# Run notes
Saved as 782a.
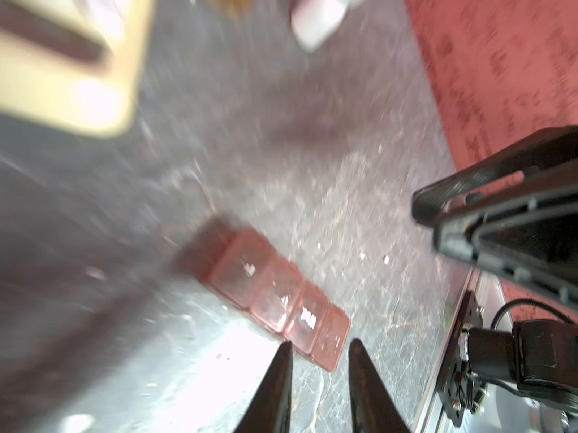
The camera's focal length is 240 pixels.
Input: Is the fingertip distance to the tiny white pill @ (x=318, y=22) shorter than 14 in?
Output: yes
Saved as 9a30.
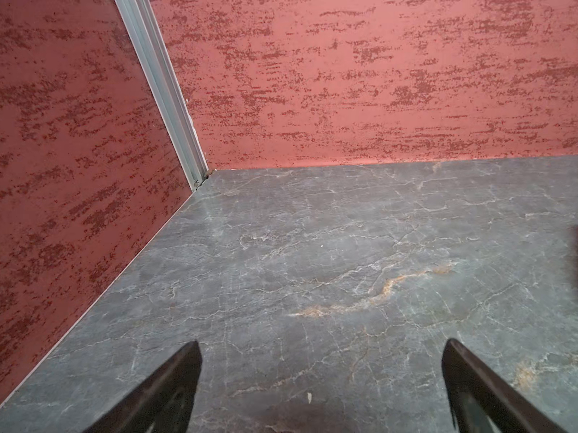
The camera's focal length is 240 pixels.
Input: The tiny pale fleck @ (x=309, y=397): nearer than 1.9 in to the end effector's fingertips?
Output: no
